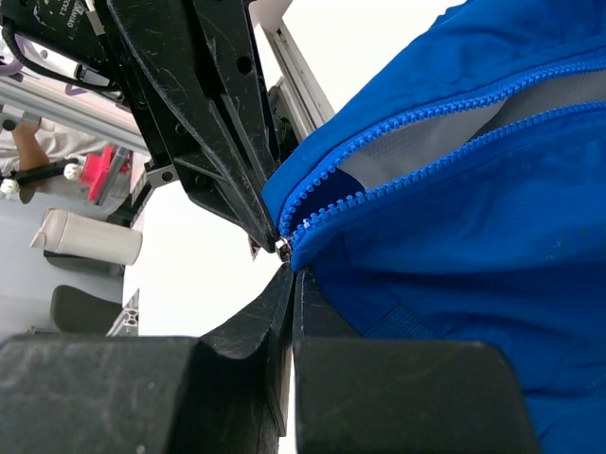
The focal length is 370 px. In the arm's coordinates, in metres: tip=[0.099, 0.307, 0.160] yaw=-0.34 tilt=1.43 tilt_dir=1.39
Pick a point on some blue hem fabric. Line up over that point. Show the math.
Blue hem fabric: at (454, 284)
Where the gripper would land: (333, 282)
Gap right in the picture ≈ 0.028 m
Gap up in the picture ≈ 0.004 m
Picture right, in the arm's axes = (cos(yaw), sin(yaw)) = (cos(-0.34), sin(-0.34)) = (0.943, -0.333)
Picture up, in the arm's axes = (-sin(yaw), cos(yaw)) = (0.333, 0.943)
Move = gap right * picture right + gap up * picture up = 0.028 * (0.943, -0.333) + 0.004 * (0.333, 0.943) = (0.028, -0.006) m
New position = tip + move = (0.099, 0.307) + (0.028, -0.006) = (0.127, 0.301) m
Distance to move = sqrt(0.028^2 + (-0.006)^2) = 0.029 m
Lined up to begin with (within 0.02 m)? 0.029 >= 0.02, so no
